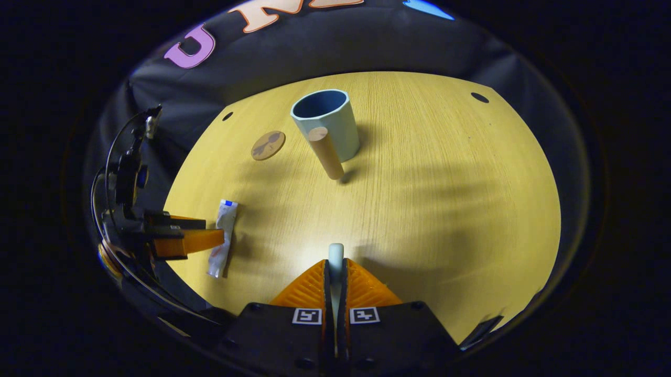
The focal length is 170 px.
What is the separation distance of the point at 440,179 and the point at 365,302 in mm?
199

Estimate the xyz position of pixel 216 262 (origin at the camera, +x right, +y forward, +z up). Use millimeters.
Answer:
(-205, 213, -134)

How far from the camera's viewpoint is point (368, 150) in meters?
0.252

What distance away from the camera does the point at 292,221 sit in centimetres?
23.4

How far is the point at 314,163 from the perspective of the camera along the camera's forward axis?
0.880ft

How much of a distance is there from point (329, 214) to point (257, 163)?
0.199 m

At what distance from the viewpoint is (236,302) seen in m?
0.193

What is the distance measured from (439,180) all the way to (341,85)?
0.380 m

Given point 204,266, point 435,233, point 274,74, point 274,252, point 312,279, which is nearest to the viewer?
point 312,279

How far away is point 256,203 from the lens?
265 mm

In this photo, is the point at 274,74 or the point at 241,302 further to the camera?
the point at 274,74

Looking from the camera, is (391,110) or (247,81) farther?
(247,81)

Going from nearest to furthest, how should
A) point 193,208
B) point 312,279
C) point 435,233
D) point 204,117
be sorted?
point 312,279 < point 435,233 < point 193,208 < point 204,117

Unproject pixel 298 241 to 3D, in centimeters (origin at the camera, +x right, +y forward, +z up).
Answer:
(-5.1, 21.9, -7.3)

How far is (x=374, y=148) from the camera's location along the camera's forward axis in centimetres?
25.0

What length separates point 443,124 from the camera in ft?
0.770

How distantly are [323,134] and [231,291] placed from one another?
0.313 metres

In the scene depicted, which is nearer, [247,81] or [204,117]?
[247,81]

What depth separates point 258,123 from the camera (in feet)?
1.243

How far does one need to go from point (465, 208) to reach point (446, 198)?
3.1 centimetres

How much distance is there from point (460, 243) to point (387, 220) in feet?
0.341

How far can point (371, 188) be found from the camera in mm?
224

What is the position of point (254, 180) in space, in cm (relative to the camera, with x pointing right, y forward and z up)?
(-15.1, 29.0, 2.8)
